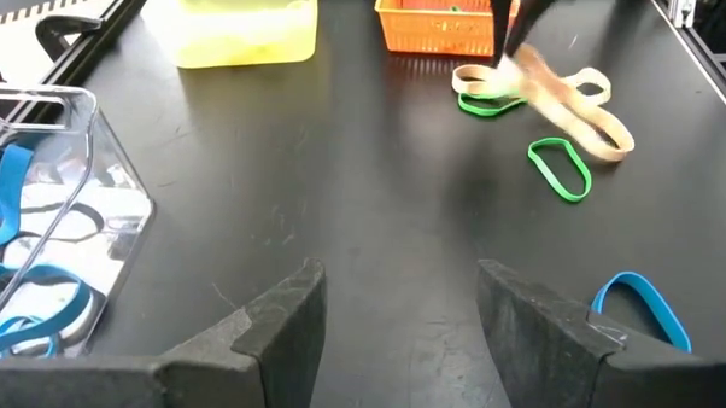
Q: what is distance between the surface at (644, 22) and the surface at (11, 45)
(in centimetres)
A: Best guess: 297 cm.
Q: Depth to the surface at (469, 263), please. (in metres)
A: The camera is 0.30 m from the surface at (469, 263).
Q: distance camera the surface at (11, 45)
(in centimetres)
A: 221 cm, roughly.
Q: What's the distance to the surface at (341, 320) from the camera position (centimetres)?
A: Roughly 28 cm.
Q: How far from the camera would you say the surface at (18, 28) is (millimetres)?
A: Approximately 2326 mm.
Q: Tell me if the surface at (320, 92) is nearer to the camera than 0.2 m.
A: No.
